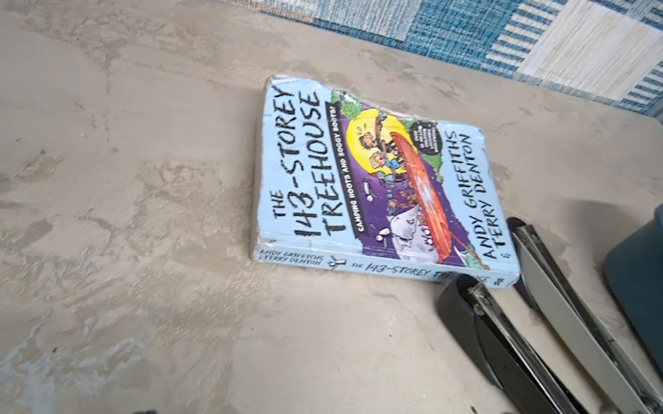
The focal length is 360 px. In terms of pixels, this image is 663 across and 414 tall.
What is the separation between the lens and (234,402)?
0.565ft

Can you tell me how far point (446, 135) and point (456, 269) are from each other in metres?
0.117

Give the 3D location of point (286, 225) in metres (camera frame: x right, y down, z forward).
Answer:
(-0.028, 0.011, 0.219)

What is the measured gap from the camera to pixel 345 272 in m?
0.240

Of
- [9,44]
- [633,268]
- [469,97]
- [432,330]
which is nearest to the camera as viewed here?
[432,330]

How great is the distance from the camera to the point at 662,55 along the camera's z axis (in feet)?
2.057

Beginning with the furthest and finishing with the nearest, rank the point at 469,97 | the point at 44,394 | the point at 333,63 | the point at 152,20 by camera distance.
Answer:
1. the point at 469,97
2. the point at 333,63
3. the point at 152,20
4. the point at 44,394

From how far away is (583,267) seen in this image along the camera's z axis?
1.100 ft

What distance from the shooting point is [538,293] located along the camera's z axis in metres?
0.270

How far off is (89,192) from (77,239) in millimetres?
31

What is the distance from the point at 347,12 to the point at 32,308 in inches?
17.28

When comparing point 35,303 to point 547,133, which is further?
point 547,133

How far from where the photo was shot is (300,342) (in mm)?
202

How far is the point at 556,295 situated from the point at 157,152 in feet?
0.974

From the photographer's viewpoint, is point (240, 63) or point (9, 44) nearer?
point (9, 44)

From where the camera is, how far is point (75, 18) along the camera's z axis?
29.7 cm

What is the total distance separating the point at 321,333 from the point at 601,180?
0.430 meters

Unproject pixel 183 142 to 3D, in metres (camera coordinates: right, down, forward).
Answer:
(-0.106, -0.042, 0.258)

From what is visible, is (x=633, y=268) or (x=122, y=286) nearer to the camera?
(x=122, y=286)

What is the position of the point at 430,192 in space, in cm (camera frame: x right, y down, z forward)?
(7.5, -1.0, 27.9)

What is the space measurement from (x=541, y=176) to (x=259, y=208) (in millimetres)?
337

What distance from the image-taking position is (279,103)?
261mm

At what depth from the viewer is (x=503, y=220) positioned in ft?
0.949
